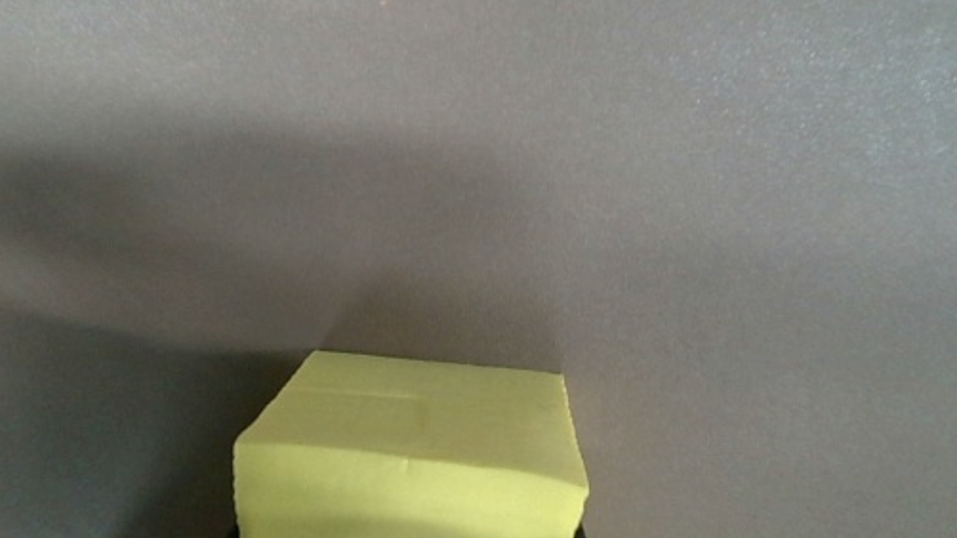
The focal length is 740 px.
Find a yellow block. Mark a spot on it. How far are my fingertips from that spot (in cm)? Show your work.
Where the fingertips would meet: at (409, 535), depth ≈ 16.4 cm
Yellow block: at (408, 493), depth ≈ 12.4 cm
Forward = object depth − fingertip depth = 12.4 − 16.4 = -4.0 cm
Right of the fingertips ≈ 0.2 cm
Down from the fingertips ≈ -2.2 cm
Total distance = √(forward² + right² + down²) = √((-4.0)² + 0.2² + (-2.2)²) = 4.6 cm
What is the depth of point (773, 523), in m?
0.18
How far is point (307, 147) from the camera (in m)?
0.18
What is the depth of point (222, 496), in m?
0.20
